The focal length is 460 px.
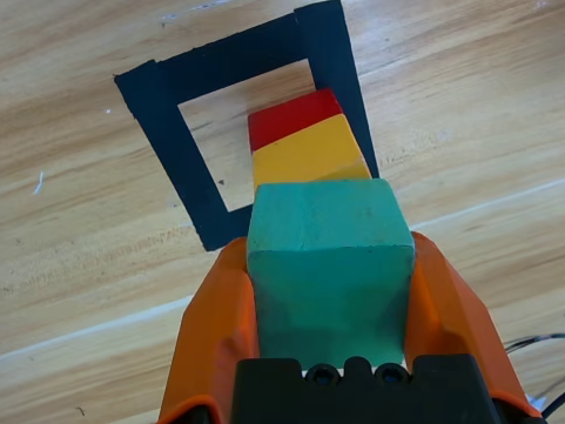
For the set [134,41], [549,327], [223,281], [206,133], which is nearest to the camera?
[223,281]

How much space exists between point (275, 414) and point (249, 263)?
52 mm

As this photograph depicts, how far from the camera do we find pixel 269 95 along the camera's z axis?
0.214 metres

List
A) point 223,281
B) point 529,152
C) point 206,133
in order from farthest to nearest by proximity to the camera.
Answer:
point 529,152
point 206,133
point 223,281

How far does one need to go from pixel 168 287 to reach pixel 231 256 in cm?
15.5

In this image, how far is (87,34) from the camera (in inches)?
7.62

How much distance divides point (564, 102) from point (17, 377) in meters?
0.362

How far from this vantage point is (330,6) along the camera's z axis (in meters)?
0.196

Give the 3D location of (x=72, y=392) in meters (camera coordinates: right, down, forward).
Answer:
(-0.143, 0.123, 0.313)

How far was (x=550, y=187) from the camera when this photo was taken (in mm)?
258

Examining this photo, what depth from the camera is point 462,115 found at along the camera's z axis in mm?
229

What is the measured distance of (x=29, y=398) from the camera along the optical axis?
1.022 feet

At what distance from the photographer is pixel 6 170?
0.730 ft

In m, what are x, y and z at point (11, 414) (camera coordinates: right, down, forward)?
(-0.188, 0.140, 0.319)

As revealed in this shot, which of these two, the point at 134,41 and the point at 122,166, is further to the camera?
the point at 122,166

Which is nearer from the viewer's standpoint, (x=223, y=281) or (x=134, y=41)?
(x=223, y=281)

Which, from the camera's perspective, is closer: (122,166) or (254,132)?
(254,132)

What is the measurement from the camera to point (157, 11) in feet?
0.627

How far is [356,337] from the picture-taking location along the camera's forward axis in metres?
0.129

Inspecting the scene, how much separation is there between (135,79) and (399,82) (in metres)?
0.120

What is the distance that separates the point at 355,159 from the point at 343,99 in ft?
0.233

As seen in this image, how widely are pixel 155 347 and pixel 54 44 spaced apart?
18.7 centimetres

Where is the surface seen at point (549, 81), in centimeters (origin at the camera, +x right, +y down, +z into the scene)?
(13.1, -6.4, 22.3)
